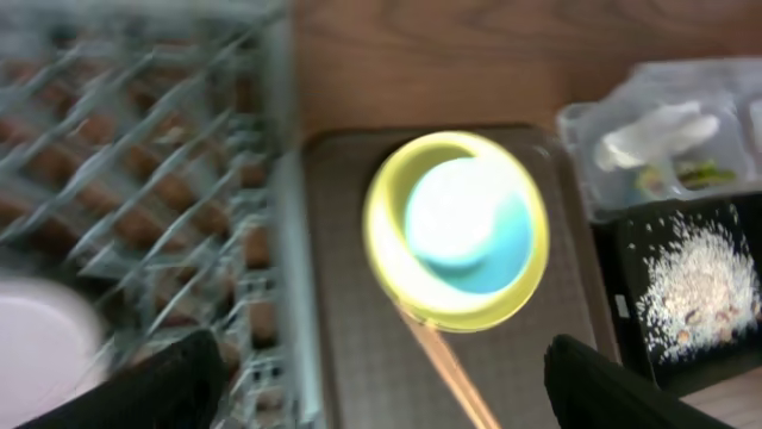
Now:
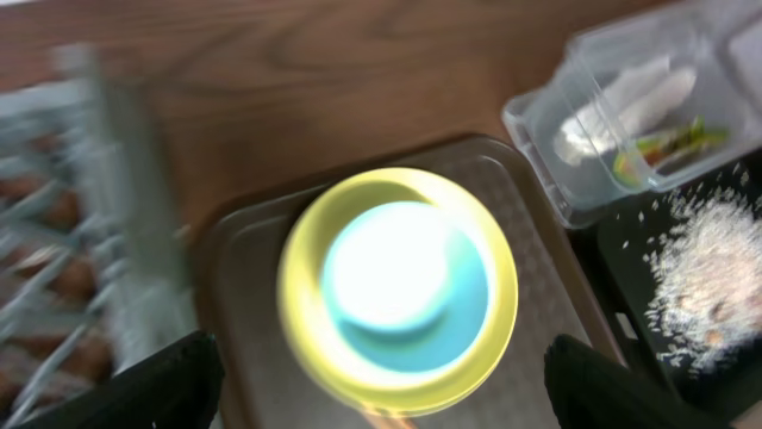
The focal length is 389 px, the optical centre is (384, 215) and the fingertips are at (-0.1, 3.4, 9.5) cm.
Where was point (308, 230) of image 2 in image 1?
[398, 166]
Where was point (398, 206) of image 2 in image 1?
[469, 165]
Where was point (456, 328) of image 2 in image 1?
[491, 275]
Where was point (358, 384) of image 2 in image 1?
[412, 292]
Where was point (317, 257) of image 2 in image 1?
[402, 191]
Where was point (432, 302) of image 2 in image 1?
[476, 250]
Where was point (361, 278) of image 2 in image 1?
[429, 216]
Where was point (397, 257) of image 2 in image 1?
[457, 208]
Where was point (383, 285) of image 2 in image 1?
[443, 227]
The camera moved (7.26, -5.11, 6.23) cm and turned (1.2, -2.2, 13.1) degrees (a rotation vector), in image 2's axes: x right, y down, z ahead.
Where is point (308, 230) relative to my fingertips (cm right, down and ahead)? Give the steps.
Same point in image 1: (398, 166)
Lens distortion: small
Corrected for the turn = (398, 166) rotated by (-1.2, 2.2, -13.1) degrees = (402, 171)
Shift in x = 402 - 308 = 94 px
Pixels from centre = 402 - 384 = 18 px
Depth = (focal length * move right - pixels from centre * move ahead) / shift = (389 * 7.26 - 18 * 6.23) / 94 = (2824.14 - 112.14) / 94 = 2712 / 94 = 28.9 cm
Right of the camera = (x - centre x) * depth / focal length = (308 - 384) * 28.9 / 389 = -5.6 cm
Down from the camera = (y - centre y) * depth / focal length = (230 - 215) * 28.9 / 389 = 1.1 cm
From the fingertips = (right, down, depth) - fingertips = (-5.6, 1.1, 28.9) - (-0.1, 3.4, 9.5) = (-5.5, -2.3, 19.4) cm
Is that point where the fingertips would close? no
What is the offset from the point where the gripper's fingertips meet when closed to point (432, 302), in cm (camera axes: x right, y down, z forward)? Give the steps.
Same point in image 1: (476, 250)
Lens distortion: small
Corrected for the turn = (476, 250) rotated by (-1.2, 2.2, -13.1) degrees = (499, 235)
Shift in x = 499 - 432 = 67 px
Pixels from centre = 499 - 384 = 115 px
Depth = (focal length * move right - pixels from centre * move ahead) / shift = (389 * 7.26 - 115 * 6.23) / 67 = (2824.14 - 716.45) / 67 = 2107.69 / 67 = 31.5 cm
Right of the camera = (x - centre x) * depth / focal length = (432 - 384) * 31.5 / 389 = 3.9 cm
Down from the camera = (y - centre y) * depth / focal length = (302 - 215) * 31.5 / 389 = 7.0 cm
From the fingertips = (right, down, depth) - fingertips = (3.9, 7.0, 31.5) - (-0.1, 3.4, 9.5) = (4.0, 3.6, 22.0) cm
Is that point where the fingertips would close? no
